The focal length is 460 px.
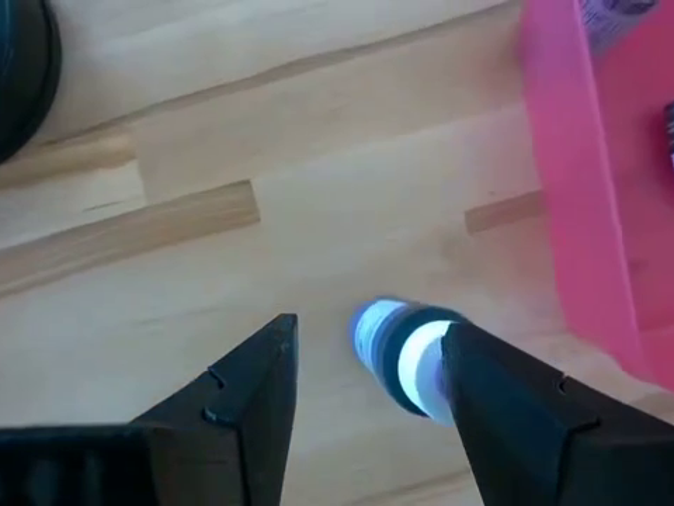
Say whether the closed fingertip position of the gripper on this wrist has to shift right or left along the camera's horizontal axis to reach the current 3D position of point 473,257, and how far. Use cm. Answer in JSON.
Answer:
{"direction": "right", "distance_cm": 5.9}

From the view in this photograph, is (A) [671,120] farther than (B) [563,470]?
Yes

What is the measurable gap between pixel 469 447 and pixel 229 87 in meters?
0.201

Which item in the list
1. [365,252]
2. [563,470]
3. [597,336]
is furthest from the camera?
[365,252]

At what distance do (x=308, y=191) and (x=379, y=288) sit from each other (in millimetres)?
60

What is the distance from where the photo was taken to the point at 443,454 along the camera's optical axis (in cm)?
21.9

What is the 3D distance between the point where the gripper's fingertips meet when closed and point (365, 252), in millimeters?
118

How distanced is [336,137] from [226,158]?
0.056 m

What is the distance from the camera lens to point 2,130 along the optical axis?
212 mm

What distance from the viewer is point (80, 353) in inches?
8.64

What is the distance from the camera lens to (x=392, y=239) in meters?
0.226

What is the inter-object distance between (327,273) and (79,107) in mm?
151

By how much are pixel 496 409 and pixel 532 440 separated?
0.011m

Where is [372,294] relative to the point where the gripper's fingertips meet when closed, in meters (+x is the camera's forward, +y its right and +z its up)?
(0.115, 0.008, 0.000)

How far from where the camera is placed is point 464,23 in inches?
9.19

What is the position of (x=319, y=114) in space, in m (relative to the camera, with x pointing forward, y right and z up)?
(0.229, -0.009, 0.069)

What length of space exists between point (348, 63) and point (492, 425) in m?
0.197

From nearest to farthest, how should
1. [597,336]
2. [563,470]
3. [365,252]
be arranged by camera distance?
[563,470], [597,336], [365,252]

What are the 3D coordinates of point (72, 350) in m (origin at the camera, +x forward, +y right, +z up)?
(0.220, -0.130, -0.048)

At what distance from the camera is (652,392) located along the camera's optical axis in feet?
0.731

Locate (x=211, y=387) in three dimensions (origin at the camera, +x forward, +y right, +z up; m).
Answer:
(0.068, -0.019, -0.020)

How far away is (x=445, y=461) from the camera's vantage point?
0.219 m

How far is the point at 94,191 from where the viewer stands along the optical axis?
22.5 centimetres

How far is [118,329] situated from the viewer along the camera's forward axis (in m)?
0.221

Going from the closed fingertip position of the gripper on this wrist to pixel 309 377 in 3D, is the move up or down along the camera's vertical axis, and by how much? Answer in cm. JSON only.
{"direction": "down", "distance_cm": 4.0}

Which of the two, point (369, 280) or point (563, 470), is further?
point (369, 280)

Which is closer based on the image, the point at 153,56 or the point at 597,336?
the point at 597,336
